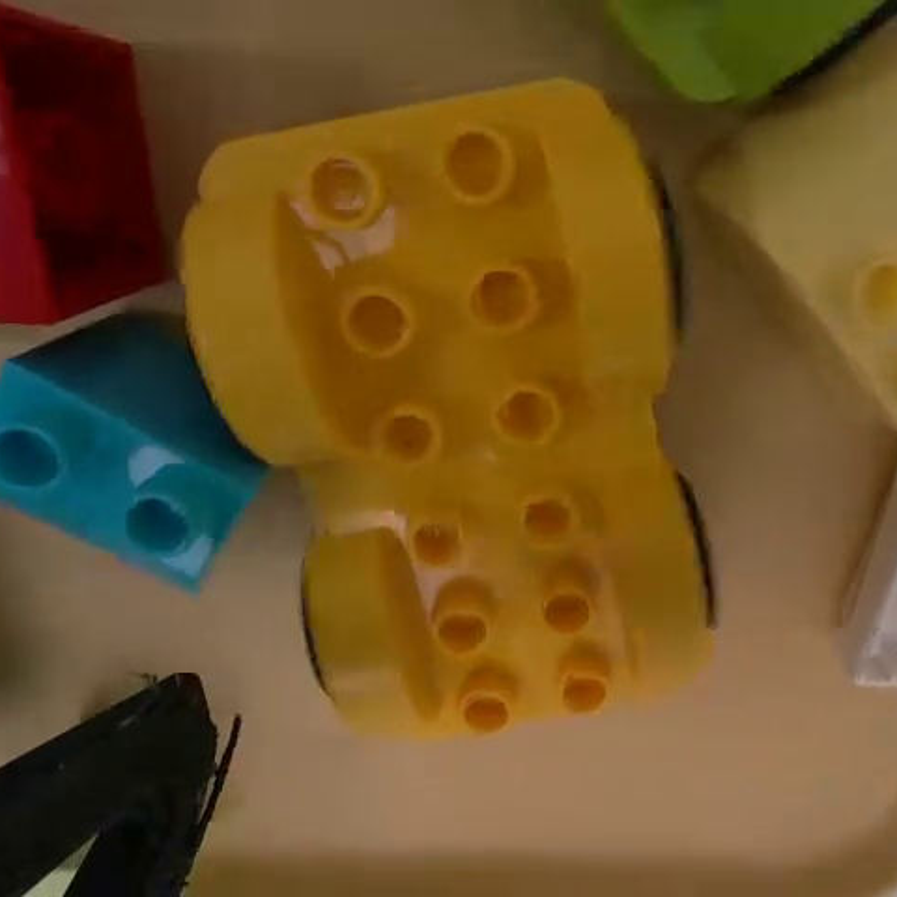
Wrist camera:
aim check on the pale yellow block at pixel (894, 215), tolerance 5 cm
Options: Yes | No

No

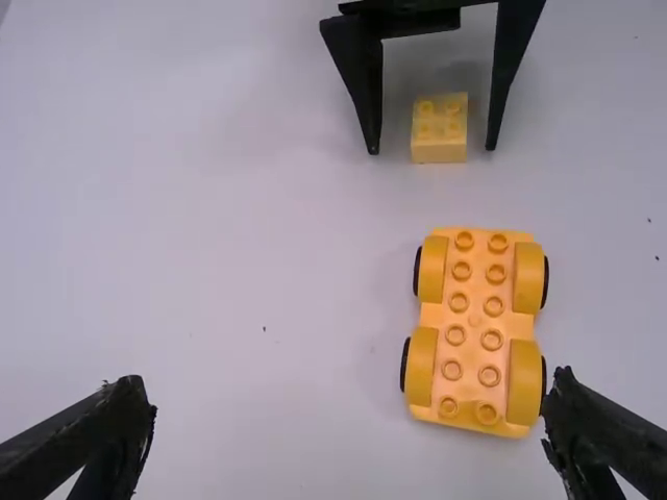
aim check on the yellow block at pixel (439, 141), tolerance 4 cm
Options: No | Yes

No

